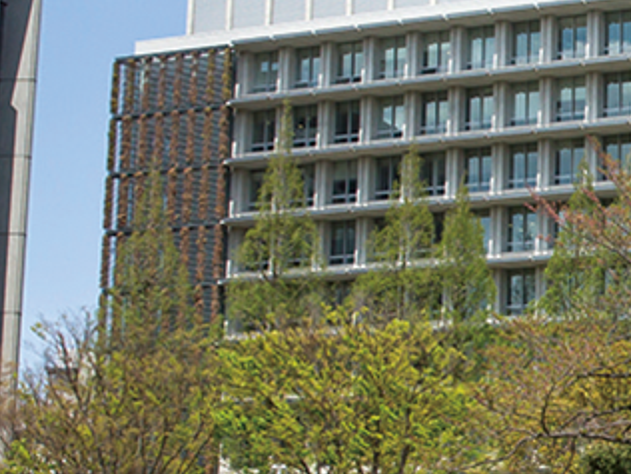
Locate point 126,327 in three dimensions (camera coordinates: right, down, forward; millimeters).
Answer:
(-5652, 2691, 50445)

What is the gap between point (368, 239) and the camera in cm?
7752

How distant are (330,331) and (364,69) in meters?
32.0

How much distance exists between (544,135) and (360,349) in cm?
3179

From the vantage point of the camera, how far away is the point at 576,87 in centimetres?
7548

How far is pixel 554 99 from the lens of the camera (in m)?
75.6

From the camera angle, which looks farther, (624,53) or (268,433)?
(624,53)

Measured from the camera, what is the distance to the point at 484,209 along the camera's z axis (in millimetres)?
76176

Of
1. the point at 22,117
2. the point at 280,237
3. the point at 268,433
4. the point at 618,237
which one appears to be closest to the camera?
the point at 618,237

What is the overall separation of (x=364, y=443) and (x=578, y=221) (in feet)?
53.5

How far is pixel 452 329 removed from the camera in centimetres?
5681

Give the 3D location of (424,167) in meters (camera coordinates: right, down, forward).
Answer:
(5.05, -3.25, 78.75)

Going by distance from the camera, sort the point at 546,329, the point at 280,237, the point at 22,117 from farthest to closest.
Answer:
the point at 280,237 > the point at 22,117 > the point at 546,329

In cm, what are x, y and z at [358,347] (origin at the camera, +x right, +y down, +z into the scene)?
(114, 294, 4534)

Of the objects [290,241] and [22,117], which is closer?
[22,117]

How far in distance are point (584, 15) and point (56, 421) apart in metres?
39.4

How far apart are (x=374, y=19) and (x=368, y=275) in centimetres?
1883

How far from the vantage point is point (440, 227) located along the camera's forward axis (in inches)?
3022

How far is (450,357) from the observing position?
46.8 m

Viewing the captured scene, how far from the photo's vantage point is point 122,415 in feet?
143

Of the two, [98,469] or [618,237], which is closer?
[618,237]

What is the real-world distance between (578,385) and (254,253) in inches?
1723

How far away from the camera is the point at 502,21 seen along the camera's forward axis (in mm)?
76320
